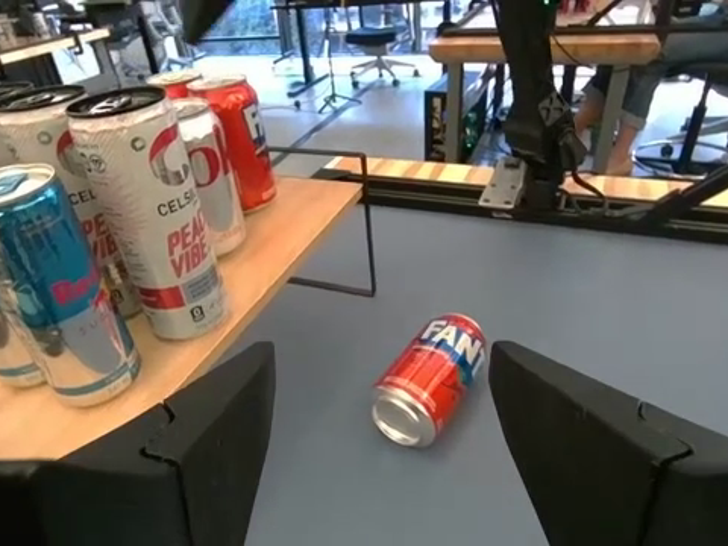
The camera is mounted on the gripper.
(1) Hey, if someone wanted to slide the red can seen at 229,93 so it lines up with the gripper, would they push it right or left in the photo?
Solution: right
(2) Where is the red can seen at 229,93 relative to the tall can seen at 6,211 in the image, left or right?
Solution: right
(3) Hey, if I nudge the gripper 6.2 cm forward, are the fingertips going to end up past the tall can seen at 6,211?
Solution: no
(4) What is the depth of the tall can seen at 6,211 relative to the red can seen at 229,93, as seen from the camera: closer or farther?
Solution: closer
